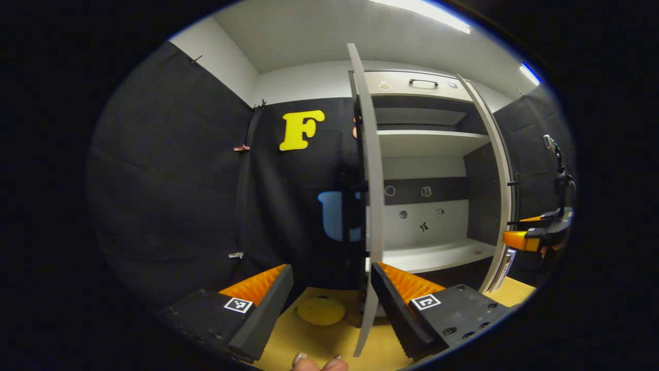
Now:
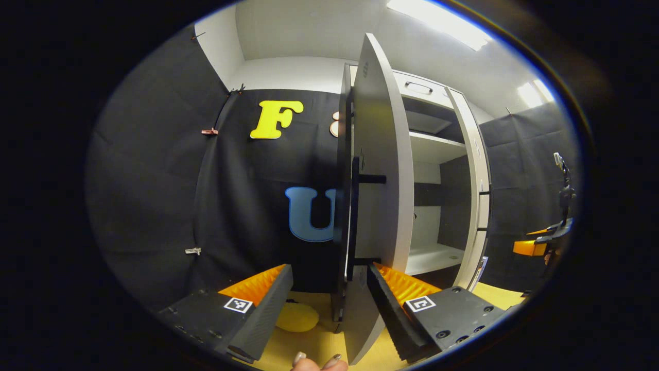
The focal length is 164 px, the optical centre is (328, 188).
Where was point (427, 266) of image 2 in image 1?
[452, 261]
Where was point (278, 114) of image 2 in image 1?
[302, 125]
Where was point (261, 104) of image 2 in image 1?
[285, 117]
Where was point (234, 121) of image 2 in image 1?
[263, 136]
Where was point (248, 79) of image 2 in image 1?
[267, 93]
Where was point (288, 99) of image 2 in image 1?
[309, 109]
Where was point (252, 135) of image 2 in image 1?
[281, 147]
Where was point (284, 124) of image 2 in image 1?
[309, 134]
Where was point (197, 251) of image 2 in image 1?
[240, 255]
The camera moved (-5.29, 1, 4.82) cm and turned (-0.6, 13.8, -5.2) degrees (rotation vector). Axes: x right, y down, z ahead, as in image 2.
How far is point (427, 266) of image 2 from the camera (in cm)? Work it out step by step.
In image 1: (452, 261)
Lens distortion: too large to triangulate
Depth by eye ≈ 38.9 cm
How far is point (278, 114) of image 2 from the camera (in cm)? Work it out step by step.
In image 1: (302, 125)
Lens distortion: too large to triangulate
Depth by eye ≈ 86.9 cm
